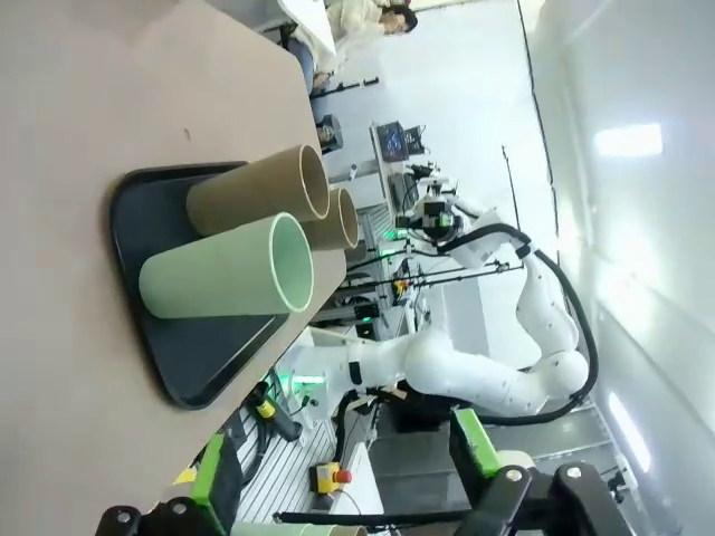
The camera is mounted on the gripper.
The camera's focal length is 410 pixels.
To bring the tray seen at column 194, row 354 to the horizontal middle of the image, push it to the right.
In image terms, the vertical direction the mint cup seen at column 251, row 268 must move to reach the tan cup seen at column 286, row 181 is up.
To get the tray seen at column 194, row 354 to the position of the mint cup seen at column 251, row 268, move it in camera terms 0.097 m right, 0.095 m up and 0.112 m back.
